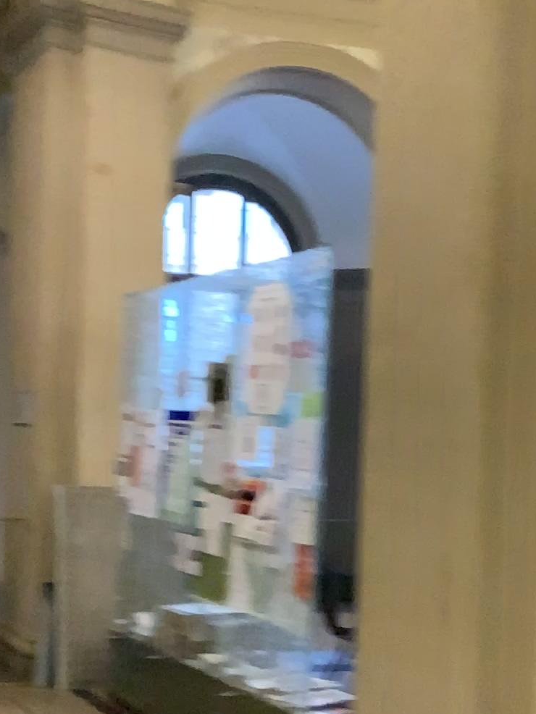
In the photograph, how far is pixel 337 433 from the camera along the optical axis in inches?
166

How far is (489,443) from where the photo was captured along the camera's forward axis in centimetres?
353

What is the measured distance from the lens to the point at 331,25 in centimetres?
417

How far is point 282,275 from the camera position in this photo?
16.3 feet

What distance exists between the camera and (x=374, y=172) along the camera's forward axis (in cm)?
381

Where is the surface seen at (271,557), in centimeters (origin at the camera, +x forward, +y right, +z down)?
(487, 1, 85)

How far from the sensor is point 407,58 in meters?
3.68

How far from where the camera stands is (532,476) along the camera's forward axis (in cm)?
347

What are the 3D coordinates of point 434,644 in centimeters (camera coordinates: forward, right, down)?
(350, 51, 89)

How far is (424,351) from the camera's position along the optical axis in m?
3.58

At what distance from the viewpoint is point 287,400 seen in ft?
15.9
